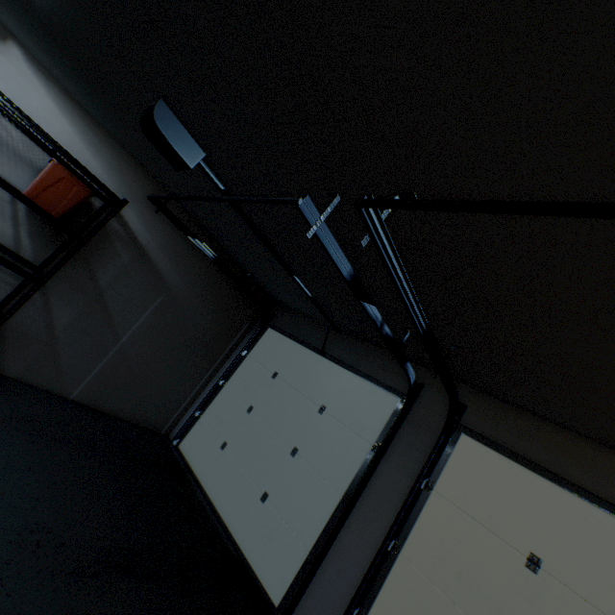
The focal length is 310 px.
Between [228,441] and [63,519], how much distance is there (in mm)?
1885

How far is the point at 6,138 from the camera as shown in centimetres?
263

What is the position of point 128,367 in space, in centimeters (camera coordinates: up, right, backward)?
(-74, -221, -379)

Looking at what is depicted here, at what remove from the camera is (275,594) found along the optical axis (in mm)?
2588

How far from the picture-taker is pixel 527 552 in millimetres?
2016

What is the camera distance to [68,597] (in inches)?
63.2

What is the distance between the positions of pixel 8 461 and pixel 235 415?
2.18 m

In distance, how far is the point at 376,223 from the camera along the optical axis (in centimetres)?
127

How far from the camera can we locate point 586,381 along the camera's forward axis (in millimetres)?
1661

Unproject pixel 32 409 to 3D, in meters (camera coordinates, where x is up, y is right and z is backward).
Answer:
(-0.94, -2.53, -2.82)

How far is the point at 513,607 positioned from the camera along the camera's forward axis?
1.91m

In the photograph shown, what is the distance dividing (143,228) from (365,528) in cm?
372

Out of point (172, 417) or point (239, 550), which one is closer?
point (239, 550)

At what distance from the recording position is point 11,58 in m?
2.53

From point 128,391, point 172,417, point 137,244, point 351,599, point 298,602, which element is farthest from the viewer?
point 172,417

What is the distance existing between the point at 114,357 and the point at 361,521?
3184mm

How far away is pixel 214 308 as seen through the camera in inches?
171

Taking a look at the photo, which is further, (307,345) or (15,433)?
(307,345)

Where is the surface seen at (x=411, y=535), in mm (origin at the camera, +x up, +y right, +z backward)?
(-1753, 801, -2361)

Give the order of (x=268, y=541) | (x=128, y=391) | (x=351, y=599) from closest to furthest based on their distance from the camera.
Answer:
(x=351, y=599) → (x=268, y=541) → (x=128, y=391)

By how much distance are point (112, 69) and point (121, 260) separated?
1.94m

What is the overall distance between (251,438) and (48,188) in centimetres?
311

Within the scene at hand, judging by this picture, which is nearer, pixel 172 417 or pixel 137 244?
pixel 137 244
